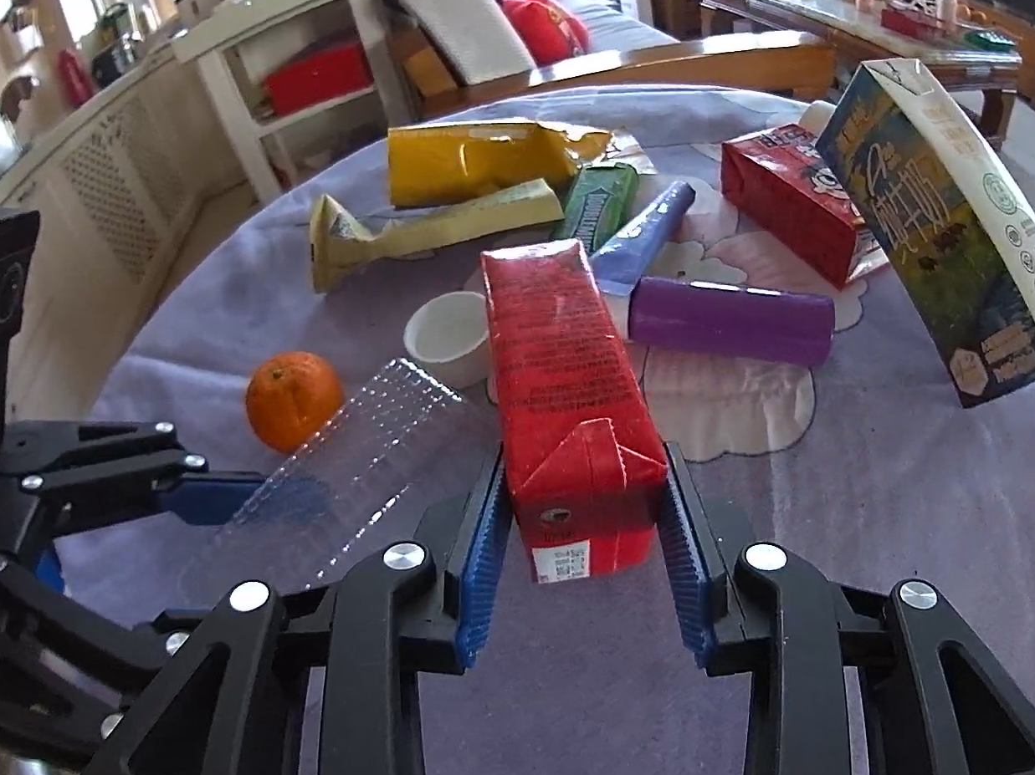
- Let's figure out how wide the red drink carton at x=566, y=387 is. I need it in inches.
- 1.3 inches
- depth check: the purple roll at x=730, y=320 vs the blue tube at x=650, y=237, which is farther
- The blue tube
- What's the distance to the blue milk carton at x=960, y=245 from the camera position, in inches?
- 5.2 inches
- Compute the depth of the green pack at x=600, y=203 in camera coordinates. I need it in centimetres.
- 24.9 centimetres
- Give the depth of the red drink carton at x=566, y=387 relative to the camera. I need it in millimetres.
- 116 millimetres
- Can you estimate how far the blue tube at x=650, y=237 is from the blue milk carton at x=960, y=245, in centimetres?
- 13.1 centimetres
